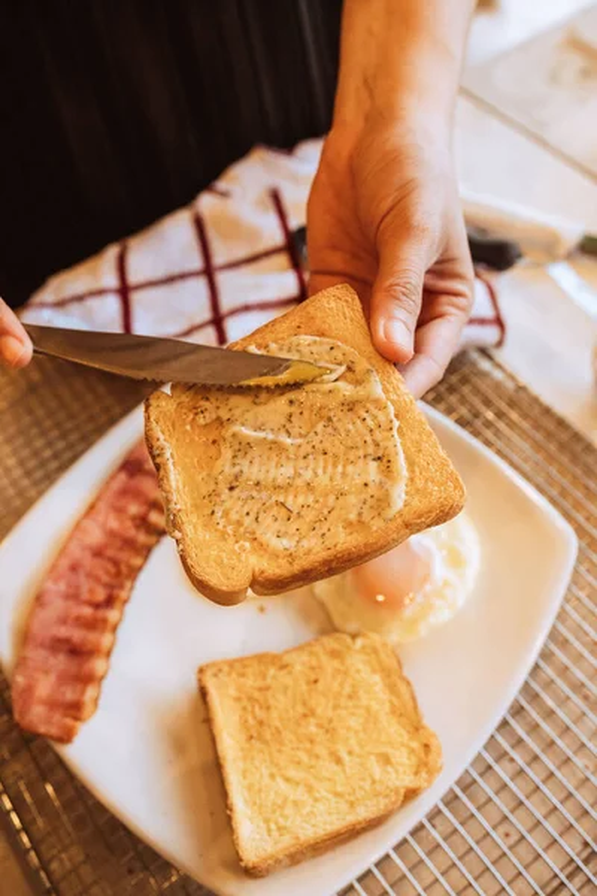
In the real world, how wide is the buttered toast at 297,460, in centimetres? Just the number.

10.2

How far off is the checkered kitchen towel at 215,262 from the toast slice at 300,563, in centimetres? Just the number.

25.8

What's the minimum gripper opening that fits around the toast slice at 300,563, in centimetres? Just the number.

10.3

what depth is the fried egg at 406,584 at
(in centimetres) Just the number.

51.9

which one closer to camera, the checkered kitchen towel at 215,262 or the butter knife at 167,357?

butter knife

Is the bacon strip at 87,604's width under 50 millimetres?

Yes

